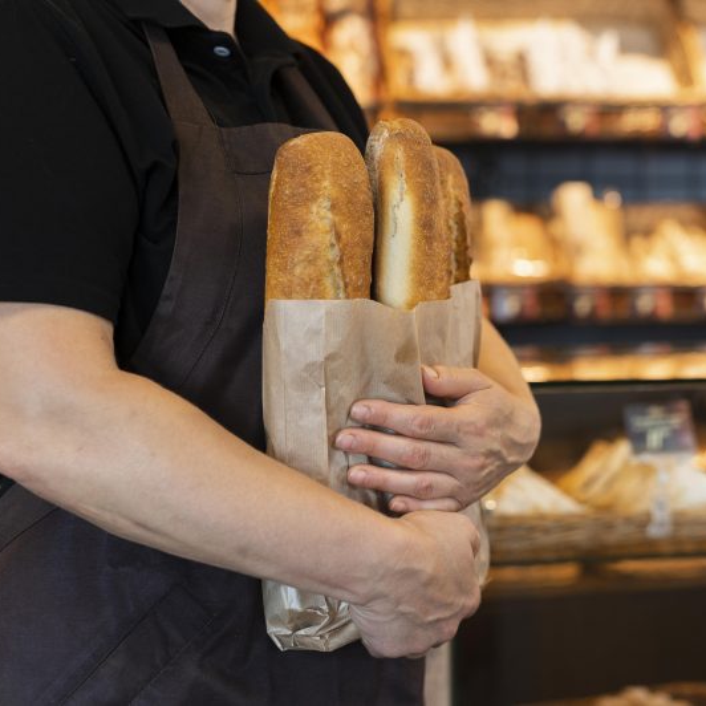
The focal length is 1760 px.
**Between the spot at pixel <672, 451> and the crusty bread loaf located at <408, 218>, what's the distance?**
Approximately 0.95 m

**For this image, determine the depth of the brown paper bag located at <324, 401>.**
Approximately 1.44 m

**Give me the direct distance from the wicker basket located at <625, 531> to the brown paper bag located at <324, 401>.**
Approximately 0.94 m

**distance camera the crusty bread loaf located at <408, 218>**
Approximately 1.51 m

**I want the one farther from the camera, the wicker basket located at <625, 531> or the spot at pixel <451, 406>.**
The wicker basket located at <625, 531>

